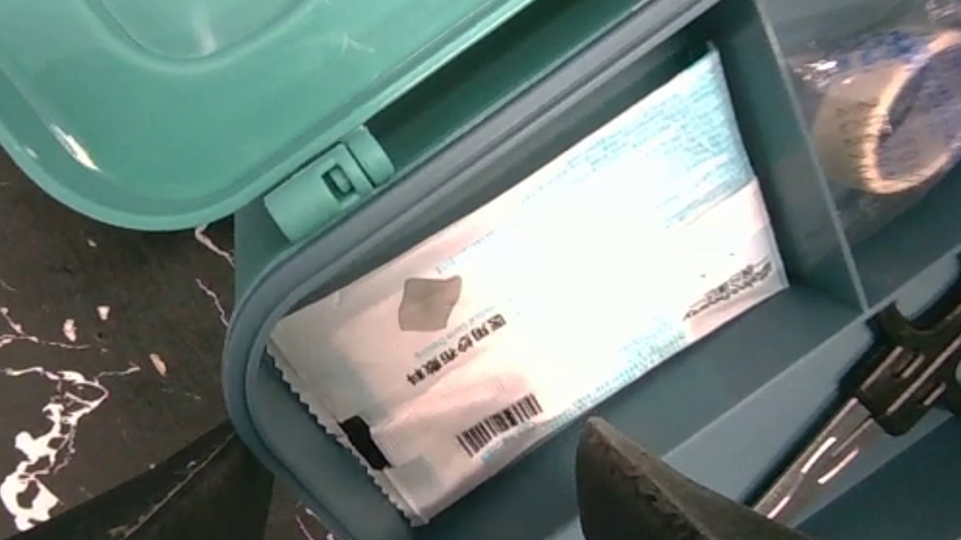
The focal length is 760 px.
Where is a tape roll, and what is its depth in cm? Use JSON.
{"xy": [905, 99], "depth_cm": 13.8}
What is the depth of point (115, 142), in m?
0.12
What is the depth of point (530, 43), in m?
0.12
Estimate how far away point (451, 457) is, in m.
0.16
